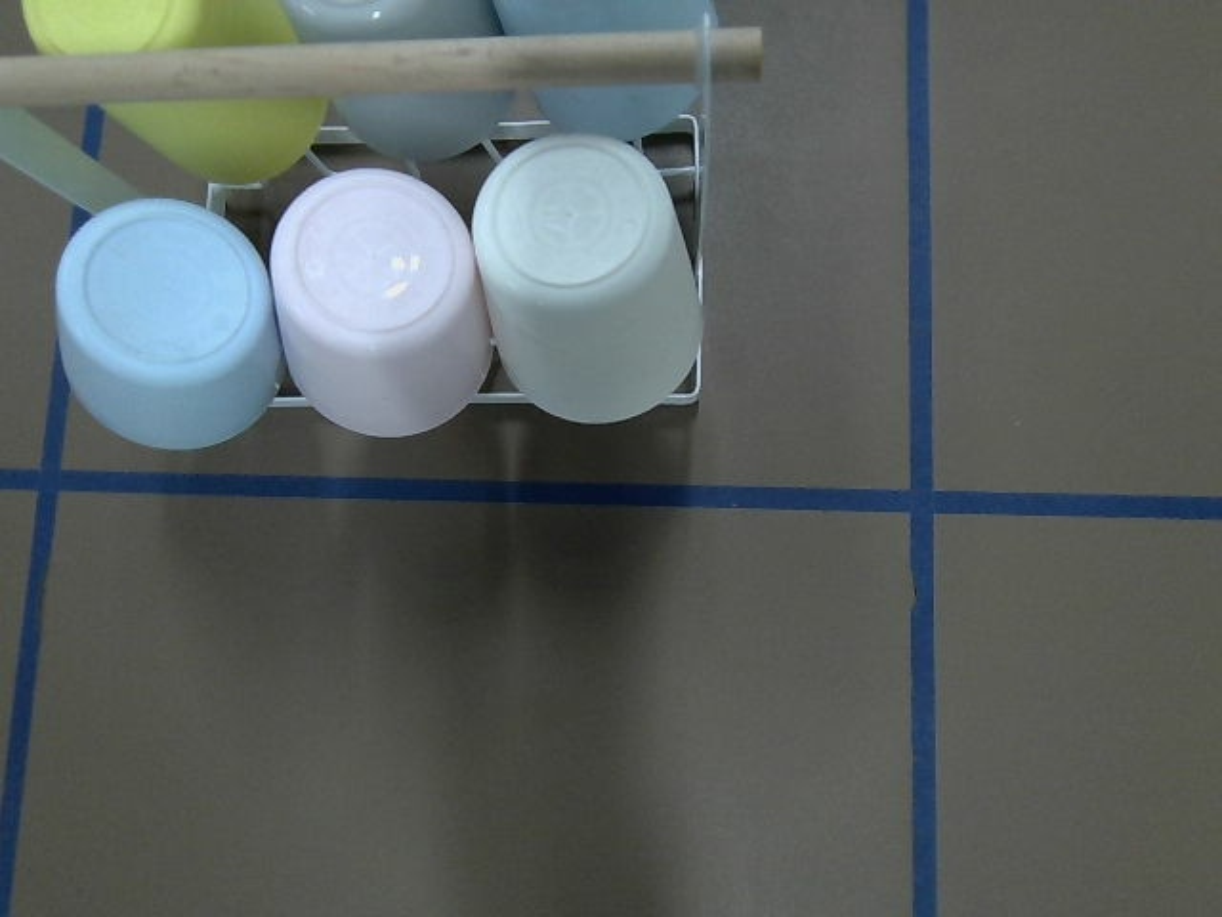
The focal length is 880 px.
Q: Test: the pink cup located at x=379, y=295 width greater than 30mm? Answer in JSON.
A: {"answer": true}
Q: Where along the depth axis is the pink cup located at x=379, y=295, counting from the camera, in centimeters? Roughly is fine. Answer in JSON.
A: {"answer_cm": 25}
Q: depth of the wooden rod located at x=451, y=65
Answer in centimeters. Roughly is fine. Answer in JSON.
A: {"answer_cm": 24}
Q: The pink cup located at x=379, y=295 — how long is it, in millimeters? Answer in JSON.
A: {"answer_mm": 89}
